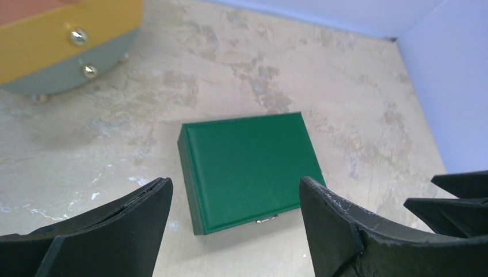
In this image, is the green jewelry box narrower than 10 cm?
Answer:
Nope
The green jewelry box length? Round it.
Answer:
24 cm
